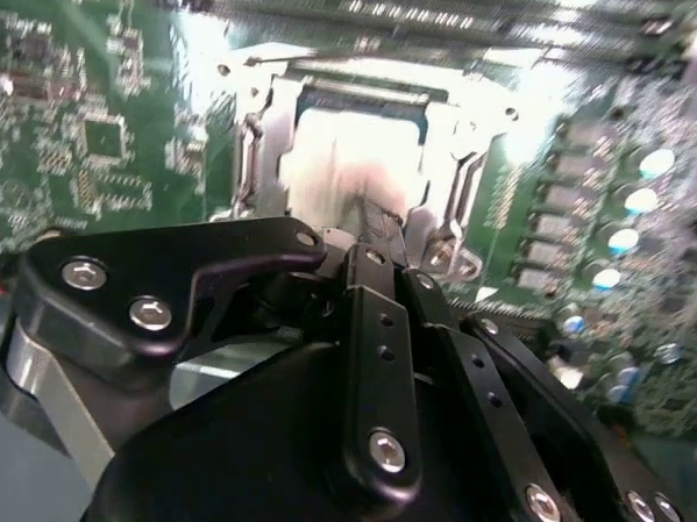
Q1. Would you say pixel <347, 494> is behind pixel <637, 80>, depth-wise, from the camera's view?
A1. No

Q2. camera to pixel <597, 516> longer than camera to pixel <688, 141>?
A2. No

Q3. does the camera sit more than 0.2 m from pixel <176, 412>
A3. No

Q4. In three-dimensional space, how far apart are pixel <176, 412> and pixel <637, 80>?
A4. ~0.155 m

